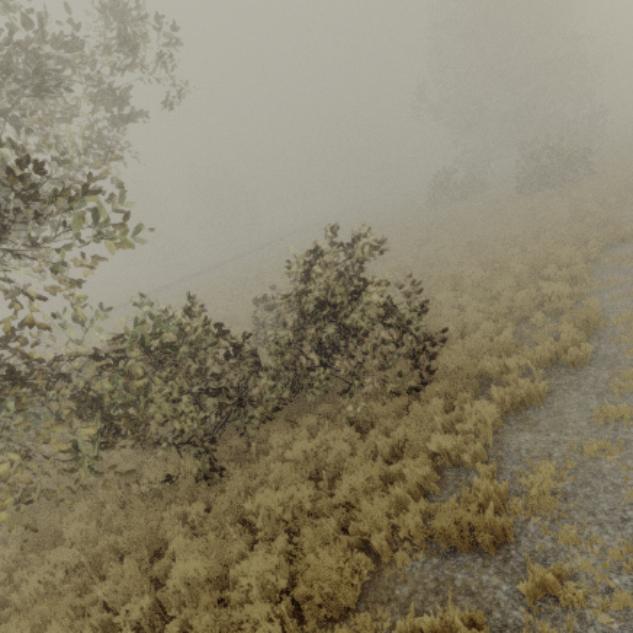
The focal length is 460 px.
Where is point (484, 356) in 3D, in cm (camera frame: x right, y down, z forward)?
(366, 84, 1044)

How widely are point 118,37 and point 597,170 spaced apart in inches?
1109

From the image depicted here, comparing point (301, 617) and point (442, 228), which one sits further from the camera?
point (442, 228)

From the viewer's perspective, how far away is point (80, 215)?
5.36m

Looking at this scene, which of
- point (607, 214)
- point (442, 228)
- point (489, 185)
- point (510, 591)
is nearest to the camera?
point (510, 591)

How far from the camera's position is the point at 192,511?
8054mm

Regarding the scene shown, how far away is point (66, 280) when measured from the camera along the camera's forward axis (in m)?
5.39

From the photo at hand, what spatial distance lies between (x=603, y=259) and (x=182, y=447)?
13.1 m

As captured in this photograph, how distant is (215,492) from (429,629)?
4779 mm

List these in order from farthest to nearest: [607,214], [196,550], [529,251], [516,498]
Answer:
[607,214], [529,251], [196,550], [516,498]

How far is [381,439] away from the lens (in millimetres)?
8348

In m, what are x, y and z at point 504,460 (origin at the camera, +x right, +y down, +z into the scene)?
(2.76, 2.11, 7.14)

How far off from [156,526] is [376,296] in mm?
5504

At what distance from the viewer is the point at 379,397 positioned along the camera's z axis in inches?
383

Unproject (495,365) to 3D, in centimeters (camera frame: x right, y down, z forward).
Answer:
(348, 91, 932)

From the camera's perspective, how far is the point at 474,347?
10.7 metres

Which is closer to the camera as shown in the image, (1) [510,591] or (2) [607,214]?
(1) [510,591]

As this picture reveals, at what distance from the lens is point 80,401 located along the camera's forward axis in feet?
26.6

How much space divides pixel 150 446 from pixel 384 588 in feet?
21.2

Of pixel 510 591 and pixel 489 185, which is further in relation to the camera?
pixel 489 185

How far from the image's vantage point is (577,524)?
5.73 m

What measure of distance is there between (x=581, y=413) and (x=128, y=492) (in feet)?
28.6
